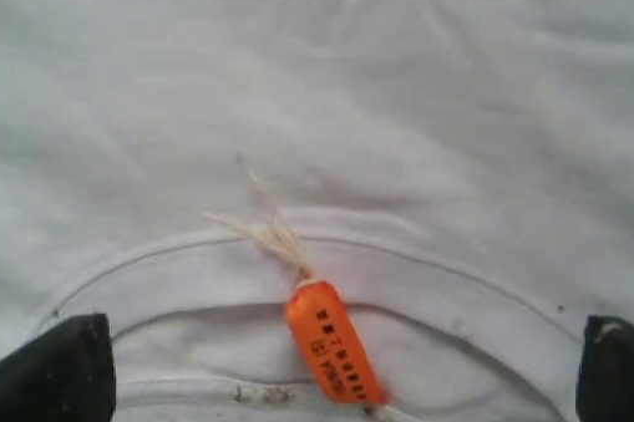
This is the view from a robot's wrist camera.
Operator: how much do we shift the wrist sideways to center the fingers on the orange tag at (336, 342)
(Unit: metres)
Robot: Left by 0.004 m
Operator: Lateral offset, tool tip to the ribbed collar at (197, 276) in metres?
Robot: Left by 0.042 m
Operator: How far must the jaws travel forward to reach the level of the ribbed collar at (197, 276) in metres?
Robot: Around 0.051 m
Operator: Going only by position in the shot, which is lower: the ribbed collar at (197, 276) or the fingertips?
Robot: The fingertips
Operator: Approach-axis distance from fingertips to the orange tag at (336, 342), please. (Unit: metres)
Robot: Around 0.034 m
